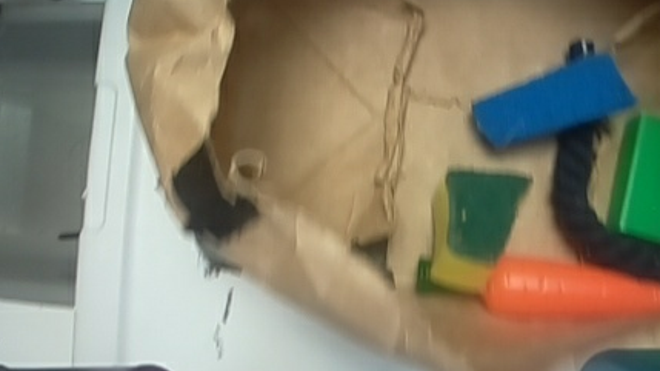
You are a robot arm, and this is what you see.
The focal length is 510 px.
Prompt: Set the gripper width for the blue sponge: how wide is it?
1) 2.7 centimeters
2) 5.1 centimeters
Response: 1

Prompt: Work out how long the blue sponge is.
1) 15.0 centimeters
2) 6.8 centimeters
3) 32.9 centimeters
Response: 2

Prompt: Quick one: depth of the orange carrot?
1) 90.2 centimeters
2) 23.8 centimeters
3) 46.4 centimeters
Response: 2

